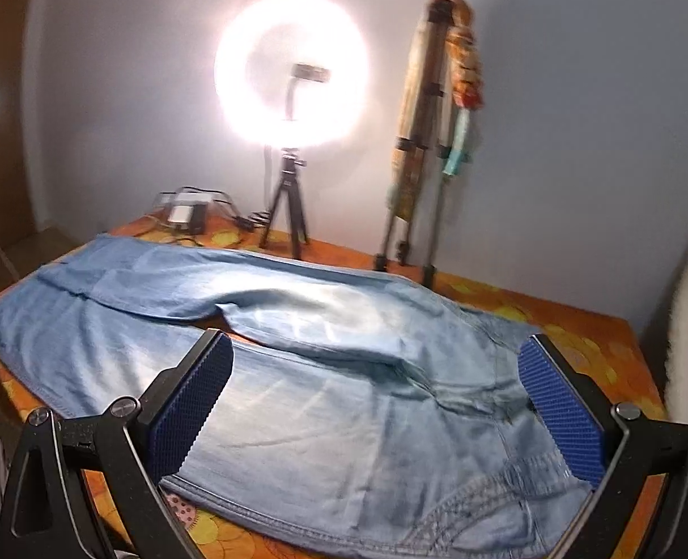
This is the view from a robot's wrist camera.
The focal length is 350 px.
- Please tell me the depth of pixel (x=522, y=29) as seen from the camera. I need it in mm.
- 416 mm
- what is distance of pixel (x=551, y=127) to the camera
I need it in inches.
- 19 in
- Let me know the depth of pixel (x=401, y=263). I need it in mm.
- 714 mm
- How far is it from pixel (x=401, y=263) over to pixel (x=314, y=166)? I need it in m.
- 0.27 m
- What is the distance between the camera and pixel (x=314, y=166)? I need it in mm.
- 699 mm
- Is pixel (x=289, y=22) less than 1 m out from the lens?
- yes
